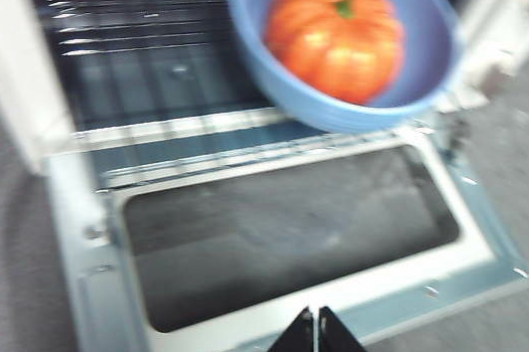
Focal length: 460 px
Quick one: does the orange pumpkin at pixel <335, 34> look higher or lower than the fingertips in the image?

higher

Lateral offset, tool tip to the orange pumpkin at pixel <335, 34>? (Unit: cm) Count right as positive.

0.9

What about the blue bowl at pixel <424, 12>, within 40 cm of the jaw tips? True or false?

true

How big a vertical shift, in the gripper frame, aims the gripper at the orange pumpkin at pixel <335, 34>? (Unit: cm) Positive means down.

-7.4

